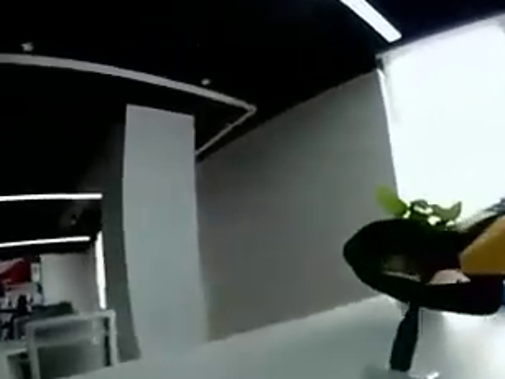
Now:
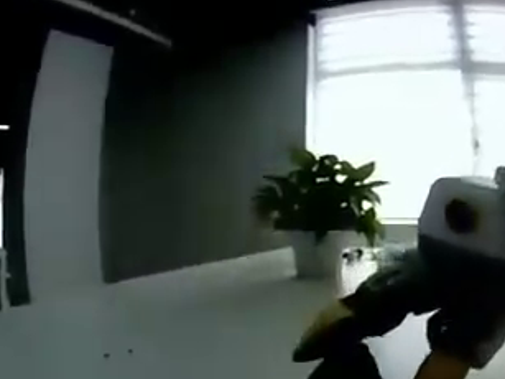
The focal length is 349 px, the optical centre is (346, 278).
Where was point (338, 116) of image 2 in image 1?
[422, 155]
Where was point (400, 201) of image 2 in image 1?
hidden
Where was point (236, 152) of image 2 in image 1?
[330, 203]
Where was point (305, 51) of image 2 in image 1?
[380, 97]
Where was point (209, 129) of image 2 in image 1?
[301, 183]
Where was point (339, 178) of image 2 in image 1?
[432, 221]
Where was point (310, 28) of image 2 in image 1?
[380, 74]
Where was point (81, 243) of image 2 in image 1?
[188, 300]
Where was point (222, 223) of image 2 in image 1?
[327, 272]
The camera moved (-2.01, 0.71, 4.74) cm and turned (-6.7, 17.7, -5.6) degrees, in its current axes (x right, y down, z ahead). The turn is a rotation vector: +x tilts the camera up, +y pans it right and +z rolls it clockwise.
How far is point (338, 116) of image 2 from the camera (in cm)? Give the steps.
In image 1: (422, 155)
Lens distortion: too large to triangulate
Depth by eye ~ 230.6 cm
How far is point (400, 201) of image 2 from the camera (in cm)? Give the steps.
In image 1: hidden, so can't triangulate
Depth by eye ~ 227.2 cm
